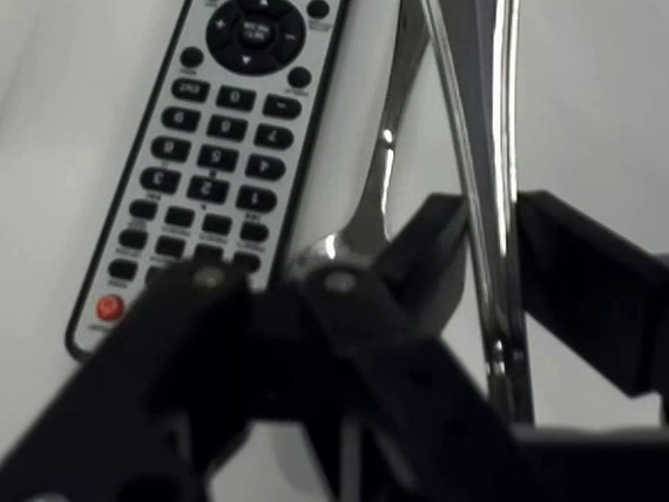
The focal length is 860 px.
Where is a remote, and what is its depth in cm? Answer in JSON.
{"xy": [211, 180], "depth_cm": 23.6}
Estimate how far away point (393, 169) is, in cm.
26.1
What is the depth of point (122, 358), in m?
0.102
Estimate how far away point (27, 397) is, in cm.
23.0
